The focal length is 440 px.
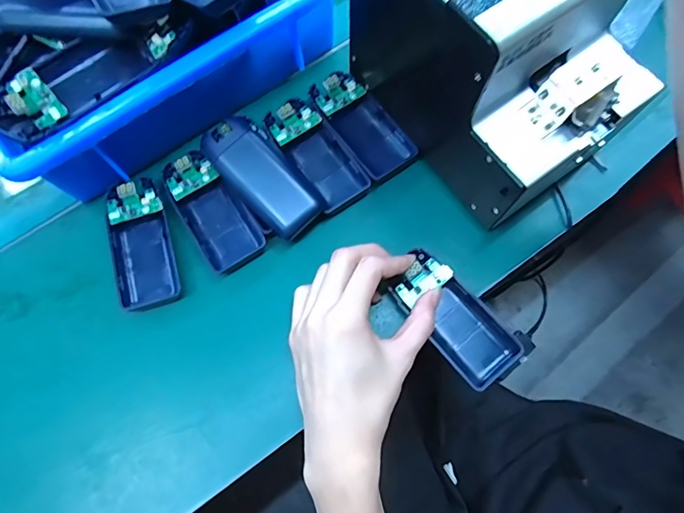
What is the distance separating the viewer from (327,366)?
264mm

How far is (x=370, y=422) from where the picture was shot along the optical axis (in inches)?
10.22

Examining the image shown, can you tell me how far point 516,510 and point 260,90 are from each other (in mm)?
424

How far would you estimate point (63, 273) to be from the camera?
34.2 centimetres

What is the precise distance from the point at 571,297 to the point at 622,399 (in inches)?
9.90

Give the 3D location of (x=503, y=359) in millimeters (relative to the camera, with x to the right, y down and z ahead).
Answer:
(111, 71, 299)

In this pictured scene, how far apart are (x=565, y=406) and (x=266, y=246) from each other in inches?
14.00

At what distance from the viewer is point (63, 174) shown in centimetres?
33.0

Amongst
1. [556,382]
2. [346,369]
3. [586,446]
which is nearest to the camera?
[346,369]

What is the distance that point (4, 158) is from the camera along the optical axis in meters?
0.282

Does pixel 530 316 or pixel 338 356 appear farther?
pixel 530 316

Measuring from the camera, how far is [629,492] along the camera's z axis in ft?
1.162

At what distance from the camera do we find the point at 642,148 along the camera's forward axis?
32.1 cm

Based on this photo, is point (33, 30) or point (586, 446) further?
point (586, 446)

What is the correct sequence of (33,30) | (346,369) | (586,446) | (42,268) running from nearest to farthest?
1. (346,369)
2. (33,30)
3. (42,268)
4. (586,446)

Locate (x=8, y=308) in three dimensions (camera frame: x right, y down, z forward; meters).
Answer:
(-0.255, 0.040, 0.334)

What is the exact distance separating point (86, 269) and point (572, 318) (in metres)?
1.071

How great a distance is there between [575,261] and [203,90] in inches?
40.59

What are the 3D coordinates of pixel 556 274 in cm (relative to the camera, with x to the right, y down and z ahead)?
(54.0, 4.5, 109.9)

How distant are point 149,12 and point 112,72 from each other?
0.052 m

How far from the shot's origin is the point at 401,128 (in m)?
0.356

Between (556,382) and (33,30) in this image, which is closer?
(33,30)

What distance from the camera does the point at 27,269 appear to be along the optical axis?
13.55 inches
